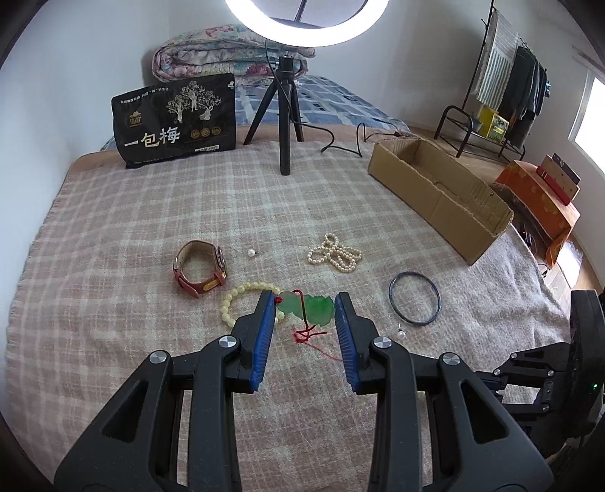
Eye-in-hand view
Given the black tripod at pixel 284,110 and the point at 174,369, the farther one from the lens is the black tripod at pixel 284,110.
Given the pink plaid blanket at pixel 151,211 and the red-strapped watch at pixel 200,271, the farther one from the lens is the pink plaid blanket.
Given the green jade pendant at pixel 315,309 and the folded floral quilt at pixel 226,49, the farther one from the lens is the folded floral quilt.
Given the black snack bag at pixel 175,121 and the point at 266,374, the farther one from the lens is the black snack bag at pixel 175,121.
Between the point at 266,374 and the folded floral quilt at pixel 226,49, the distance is 112.2 cm.
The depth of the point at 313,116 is 63.0 cm.
